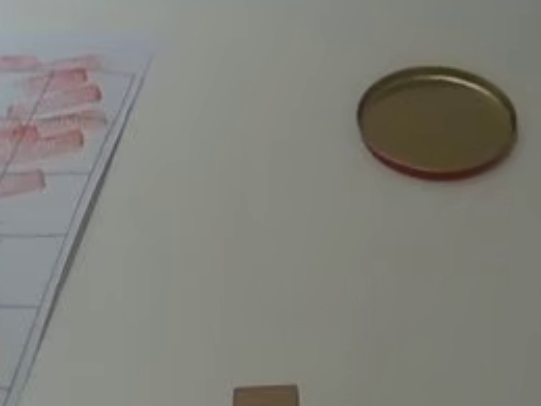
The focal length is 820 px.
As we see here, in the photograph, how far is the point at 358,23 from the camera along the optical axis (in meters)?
0.40

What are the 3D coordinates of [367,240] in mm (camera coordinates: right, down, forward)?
(37, 15, 311)

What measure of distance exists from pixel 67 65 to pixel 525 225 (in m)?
0.22

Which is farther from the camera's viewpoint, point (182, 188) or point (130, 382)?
point (182, 188)

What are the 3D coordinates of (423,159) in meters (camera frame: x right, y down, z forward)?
(0.063, -0.018, 0.336)

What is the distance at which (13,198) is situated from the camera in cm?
33.6

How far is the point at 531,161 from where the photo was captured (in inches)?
13.13

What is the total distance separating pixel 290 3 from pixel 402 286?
0.576 feet

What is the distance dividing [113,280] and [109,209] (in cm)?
3.5

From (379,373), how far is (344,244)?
5.7 centimetres

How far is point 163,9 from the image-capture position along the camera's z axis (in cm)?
41.2

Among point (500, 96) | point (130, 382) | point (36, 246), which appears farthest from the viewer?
point (500, 96)

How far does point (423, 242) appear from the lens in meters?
0.31

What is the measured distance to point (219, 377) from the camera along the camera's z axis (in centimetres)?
27.7

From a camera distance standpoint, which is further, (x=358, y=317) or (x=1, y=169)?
(x=1, y=169)

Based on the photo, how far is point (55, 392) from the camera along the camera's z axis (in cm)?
27.7

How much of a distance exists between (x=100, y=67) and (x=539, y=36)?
0.21 meters

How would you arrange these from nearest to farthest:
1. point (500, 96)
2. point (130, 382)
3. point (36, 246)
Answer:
1. point (130, 382)
2. point (36, 246)
3. point (500, 96)

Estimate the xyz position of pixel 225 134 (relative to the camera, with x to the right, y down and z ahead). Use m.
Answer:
(-0.019, -0.029, 0.353)

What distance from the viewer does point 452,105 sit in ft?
1.16

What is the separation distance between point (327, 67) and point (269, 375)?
0.523ft

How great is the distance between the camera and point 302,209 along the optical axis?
0.32 meters
